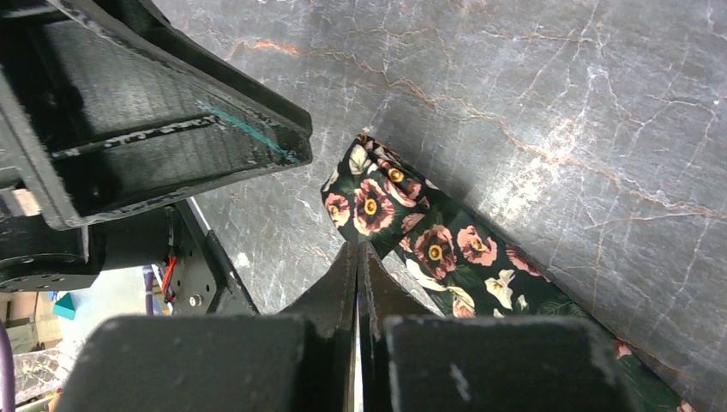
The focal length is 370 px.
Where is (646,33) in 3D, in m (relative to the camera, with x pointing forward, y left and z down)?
(0.120, -0.093, -0.057)

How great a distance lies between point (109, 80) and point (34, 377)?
0.64m

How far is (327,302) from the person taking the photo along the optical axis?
85 millimetres

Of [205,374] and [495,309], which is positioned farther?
[495,309]

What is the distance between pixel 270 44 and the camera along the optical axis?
0.838ft

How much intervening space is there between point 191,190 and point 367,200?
6.8cm

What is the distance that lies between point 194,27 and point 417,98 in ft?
0.85

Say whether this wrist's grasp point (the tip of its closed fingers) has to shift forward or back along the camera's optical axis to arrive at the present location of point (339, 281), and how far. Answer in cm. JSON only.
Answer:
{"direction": "back", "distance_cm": 5.0}

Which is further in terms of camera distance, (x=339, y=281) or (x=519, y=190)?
(x=519, y=190)

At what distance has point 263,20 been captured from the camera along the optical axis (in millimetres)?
261

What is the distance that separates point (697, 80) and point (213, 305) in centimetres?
31.7

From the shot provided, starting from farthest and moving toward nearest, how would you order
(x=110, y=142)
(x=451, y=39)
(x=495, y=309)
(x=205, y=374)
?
1. (x=451, y=39)
2. (x=495, y=309)
3. (x=110, y=142)
4. (x=205, y=374)

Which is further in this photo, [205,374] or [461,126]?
[461,126]

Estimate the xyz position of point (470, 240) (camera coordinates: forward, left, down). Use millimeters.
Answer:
(153, -45, 14)

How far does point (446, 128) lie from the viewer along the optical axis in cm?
16.9

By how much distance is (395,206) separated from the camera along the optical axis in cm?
14.7

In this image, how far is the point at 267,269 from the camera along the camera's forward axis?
0.866ft

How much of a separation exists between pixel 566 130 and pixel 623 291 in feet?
0.20

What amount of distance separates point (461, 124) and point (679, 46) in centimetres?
7.5

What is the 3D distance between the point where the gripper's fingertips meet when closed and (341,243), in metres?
0.07

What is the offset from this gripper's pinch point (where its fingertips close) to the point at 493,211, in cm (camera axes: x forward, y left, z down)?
(0.6, -5.7, -1.5)

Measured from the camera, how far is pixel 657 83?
4.67 inches

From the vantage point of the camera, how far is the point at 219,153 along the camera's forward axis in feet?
0.43

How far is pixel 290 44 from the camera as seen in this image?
0.24 metres

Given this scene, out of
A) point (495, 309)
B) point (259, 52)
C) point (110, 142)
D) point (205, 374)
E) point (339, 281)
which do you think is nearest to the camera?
point (205, 374)

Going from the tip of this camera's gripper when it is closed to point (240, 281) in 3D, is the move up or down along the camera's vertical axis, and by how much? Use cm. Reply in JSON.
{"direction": "down", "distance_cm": 4.2}

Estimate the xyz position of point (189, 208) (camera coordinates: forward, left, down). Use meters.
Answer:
(0.338, 0.158, 0.001)
